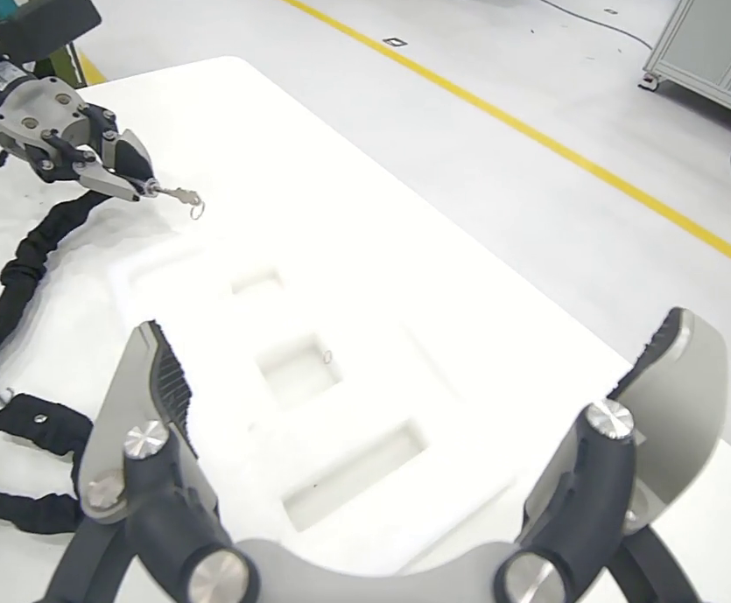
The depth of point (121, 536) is 8.0 centimetres.
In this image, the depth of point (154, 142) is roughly 52.7 centimetres.
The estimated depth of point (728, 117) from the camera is 235.8 centimetres.
